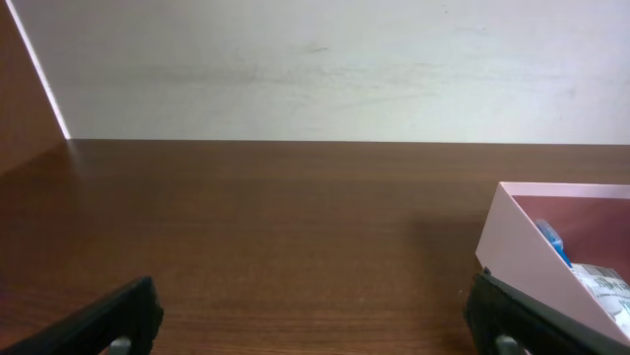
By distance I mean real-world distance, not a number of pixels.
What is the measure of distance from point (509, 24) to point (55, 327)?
0.64m

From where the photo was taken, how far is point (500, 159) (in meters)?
0.55

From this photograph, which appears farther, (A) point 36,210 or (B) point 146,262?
(A) point 36,210

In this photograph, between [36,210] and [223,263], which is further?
[36,210]

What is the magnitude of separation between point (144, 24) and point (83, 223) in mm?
350

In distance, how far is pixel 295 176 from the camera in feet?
1.66

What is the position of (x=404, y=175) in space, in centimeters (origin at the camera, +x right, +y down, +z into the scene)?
(13.9, -0.5, 50.6)

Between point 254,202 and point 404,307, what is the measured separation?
0.783ft

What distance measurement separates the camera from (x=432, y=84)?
0.56 m

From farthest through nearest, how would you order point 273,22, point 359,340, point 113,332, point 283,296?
point 273,22
point 283,296
point 359,340
point 113,332

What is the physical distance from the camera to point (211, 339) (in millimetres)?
265

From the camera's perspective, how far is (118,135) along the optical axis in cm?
65.3

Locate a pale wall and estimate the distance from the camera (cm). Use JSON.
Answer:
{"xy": [315, 69], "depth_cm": 56.5}

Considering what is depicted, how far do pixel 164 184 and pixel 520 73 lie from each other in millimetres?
617

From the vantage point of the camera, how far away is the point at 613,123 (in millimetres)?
579

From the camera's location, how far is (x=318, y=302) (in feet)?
0.98

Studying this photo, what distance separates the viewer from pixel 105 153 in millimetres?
588

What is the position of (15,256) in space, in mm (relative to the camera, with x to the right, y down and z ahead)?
(-335, 88, 352)
